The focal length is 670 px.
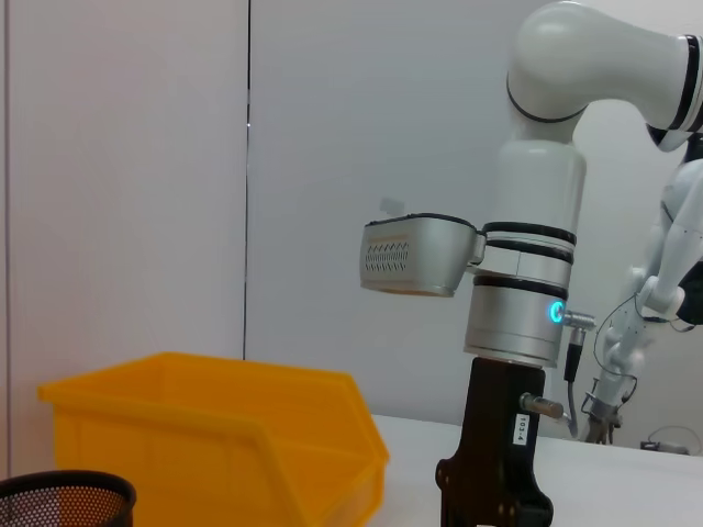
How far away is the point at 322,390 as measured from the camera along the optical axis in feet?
1.733

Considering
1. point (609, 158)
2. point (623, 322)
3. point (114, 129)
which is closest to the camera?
point (114, 129)

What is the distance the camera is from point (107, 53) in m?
0.621

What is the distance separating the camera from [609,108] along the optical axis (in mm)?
2190

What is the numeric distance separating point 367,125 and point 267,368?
41.8cm

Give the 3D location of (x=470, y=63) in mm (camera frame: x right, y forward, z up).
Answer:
(154, 820, 248)

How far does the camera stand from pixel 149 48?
684 mm

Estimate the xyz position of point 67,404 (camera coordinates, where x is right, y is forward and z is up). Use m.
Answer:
(-0.190, 0.465, -0.095)

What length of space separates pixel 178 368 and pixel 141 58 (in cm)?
31.3

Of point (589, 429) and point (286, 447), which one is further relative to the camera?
point (589, 429)

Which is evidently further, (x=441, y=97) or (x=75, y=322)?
(x=441, y=97)

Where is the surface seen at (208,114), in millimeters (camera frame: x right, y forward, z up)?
(-162, 800, 181)

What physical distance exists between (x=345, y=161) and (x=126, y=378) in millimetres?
434

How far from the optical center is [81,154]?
591mm

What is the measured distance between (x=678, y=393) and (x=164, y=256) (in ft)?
6.196

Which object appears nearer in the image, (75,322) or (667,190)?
(75,322)

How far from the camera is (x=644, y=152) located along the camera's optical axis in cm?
215.5

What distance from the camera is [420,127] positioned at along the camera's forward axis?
84.1 cm

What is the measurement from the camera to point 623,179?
218.4cm

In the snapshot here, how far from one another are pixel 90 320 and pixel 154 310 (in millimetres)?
100

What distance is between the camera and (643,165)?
84.98 inches

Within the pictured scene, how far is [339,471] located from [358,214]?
0.416 metres

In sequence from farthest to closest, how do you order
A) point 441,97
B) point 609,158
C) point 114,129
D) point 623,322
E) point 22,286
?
point 609,158, point 623,322, point 441,97, point 114,129, point 22,286
